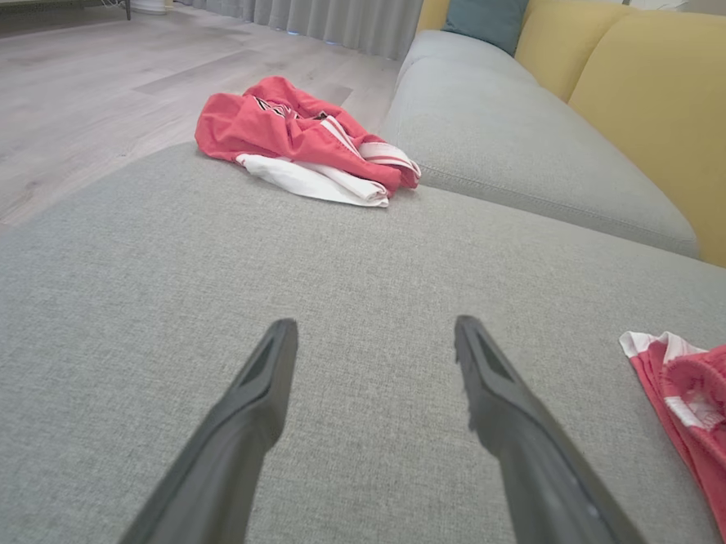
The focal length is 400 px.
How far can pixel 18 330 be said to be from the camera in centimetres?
20.1

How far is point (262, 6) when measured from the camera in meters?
3.343

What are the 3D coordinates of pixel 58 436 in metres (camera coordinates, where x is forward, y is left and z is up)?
(0.163, 0.129, -0.069)

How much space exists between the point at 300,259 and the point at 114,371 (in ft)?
0.430

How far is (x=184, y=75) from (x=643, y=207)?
1901 millimetres

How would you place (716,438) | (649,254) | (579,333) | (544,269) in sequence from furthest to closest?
(649,254), (544,269), (579,333), (716,438)

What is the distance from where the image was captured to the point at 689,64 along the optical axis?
0.851 meters

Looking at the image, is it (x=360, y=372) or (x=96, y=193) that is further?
(x=96, y=193)

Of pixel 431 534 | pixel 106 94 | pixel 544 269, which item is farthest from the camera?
pixel 106 94

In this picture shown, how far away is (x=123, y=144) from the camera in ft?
3.904

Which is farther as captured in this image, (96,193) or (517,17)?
(517,17)

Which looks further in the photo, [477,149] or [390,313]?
[477,149]

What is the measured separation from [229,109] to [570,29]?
175.5 cm

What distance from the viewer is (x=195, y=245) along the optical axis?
0.276 m

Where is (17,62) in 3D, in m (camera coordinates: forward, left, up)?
(1.552, 1.336, 0.814)

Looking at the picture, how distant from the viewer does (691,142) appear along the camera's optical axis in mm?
775

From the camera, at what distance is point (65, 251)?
25.6 centimetres

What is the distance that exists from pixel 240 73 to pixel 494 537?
230.8cm

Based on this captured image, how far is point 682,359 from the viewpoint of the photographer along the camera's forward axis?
207 mm

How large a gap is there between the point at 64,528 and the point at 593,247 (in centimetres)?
44.2

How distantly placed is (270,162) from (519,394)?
332 mm

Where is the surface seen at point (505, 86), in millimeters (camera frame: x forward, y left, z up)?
(1146, -406, 529)

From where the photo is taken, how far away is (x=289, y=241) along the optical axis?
11.68 inches
